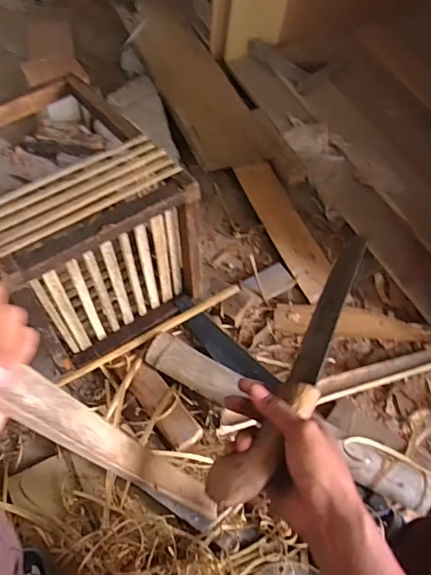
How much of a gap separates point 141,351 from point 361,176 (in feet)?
2.282

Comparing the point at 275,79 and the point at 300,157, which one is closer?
the point at 300,157

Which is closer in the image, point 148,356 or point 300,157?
point 148,356

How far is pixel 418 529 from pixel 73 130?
1043mm

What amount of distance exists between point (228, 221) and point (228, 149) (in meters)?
0.176

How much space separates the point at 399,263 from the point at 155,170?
587mm

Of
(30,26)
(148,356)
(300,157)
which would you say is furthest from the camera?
(30,26)

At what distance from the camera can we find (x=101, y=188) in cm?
66.2

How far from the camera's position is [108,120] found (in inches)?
30.09

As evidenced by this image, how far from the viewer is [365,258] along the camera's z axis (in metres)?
1.037

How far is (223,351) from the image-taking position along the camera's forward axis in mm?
864

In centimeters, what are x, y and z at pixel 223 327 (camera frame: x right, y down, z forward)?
(1.5, 8.0, 91.7)

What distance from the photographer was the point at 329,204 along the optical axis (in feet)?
3.566

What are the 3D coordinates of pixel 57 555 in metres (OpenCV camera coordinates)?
(-0.238, 0.405, 0.669)

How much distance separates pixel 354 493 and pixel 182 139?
3.111 ft

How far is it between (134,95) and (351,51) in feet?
1.929

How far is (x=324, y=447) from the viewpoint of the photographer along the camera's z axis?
0.378 metres

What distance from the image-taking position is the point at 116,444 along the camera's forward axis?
424 millimetres

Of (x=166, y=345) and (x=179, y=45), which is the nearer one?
(x=166, y=345)

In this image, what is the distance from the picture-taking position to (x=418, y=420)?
0.854 m

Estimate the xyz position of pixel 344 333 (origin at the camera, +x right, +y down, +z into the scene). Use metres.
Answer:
(0.262, 0.094, 0.944)

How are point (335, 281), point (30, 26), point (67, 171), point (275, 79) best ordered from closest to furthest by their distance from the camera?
point (335, 281) < point (67, 171) < point (275, 79) < point (30, 26)

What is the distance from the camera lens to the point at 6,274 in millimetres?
575
